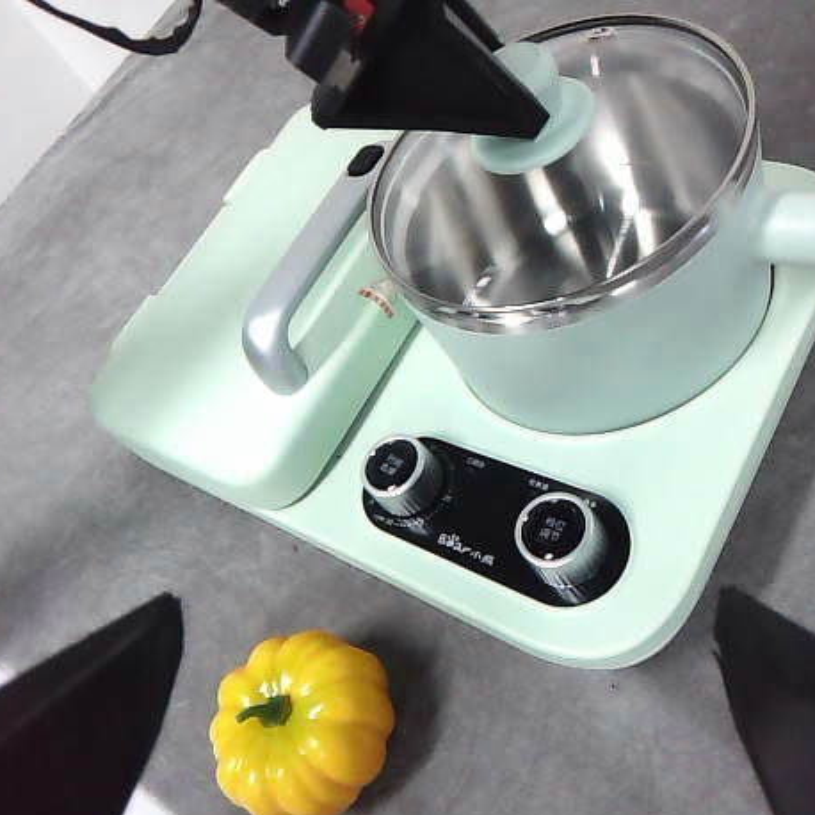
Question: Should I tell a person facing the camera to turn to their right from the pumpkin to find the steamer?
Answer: no

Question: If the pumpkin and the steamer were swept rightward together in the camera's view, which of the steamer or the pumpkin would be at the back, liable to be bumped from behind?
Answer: the pumpkin

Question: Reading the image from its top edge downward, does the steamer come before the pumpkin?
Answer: yes

